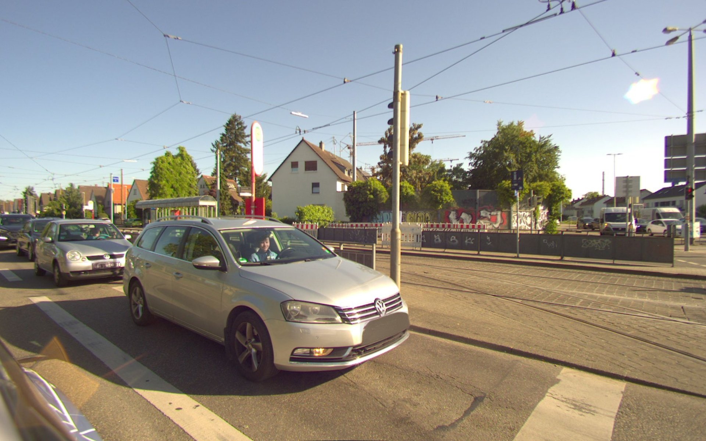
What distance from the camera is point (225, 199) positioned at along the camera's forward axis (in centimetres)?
6784

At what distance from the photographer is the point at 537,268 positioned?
1111 centimetres

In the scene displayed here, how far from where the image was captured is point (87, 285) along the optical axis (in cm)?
842

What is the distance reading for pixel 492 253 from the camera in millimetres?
13841

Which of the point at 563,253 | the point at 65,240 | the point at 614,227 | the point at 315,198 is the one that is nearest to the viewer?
the point at 65,240

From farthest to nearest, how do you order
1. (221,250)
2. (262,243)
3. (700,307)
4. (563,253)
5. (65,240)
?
(563,253) → (65,240) → (700,307) → (262,243) → (221,250)

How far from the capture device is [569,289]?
26.5 feet

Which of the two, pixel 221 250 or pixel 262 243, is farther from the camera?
pixel 262 243

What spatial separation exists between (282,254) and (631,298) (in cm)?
679

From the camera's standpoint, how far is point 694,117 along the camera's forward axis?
21.0m

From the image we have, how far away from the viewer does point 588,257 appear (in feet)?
38.7

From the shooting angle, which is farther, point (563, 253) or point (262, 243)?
point (563, 253)

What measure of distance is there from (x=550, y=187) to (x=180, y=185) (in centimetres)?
5248

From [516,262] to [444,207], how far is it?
1574cm

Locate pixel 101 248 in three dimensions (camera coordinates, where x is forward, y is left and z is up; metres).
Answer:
(8.48, 5.68, -0.65)

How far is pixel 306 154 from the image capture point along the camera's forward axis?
47897 mm

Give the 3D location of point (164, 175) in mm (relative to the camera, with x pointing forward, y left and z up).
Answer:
(57264, 28582, 6692)

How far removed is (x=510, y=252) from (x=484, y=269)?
255cm

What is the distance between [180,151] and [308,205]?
1118 inches

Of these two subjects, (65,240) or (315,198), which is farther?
(315,198)

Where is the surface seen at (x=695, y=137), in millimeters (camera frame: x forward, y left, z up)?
(21039, -19927, 4539)

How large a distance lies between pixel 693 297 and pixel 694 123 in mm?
20158

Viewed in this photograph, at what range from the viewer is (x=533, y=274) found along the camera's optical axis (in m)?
10.4
